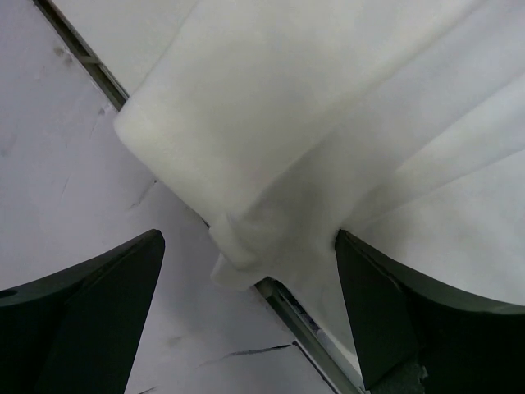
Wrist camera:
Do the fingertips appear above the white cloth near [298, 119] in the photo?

No.

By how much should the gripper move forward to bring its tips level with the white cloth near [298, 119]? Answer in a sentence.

In the pointing direction, the distance still to close between the jaws and the white cloth near [298, 119] is 37 millimeters.

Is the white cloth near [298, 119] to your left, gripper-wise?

no

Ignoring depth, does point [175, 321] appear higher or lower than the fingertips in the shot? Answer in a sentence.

Point [175, 321] is lower in the shot.

